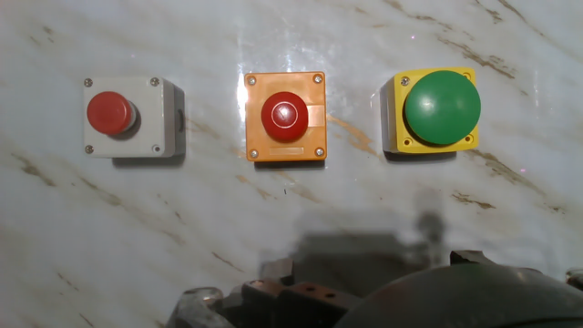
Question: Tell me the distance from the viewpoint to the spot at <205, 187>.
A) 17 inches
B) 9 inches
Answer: A)

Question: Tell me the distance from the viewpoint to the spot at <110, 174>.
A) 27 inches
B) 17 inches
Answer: B)

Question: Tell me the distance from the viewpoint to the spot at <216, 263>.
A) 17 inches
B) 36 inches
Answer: A)

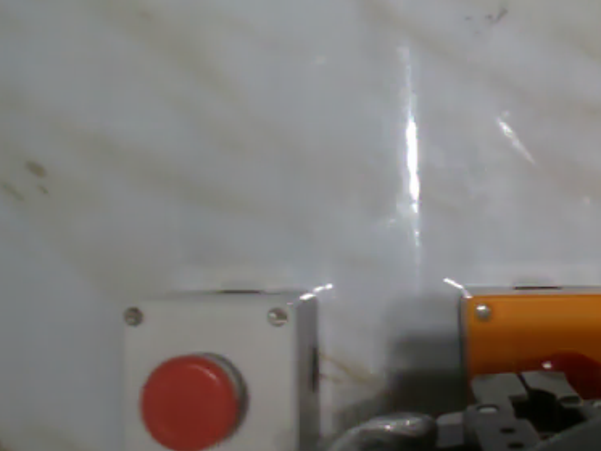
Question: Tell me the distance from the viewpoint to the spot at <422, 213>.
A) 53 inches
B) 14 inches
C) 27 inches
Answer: B)

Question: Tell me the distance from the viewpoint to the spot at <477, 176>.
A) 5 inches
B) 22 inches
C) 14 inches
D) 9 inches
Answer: C)

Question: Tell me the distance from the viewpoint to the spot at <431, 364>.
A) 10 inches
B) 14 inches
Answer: B)

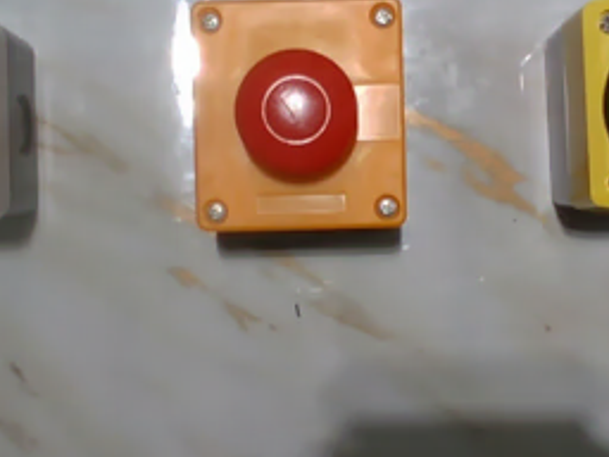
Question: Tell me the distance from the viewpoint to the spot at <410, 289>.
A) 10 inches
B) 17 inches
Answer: B)

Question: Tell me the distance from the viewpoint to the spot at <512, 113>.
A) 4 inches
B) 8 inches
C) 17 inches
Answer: C)

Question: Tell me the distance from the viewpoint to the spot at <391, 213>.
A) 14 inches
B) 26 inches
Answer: A)

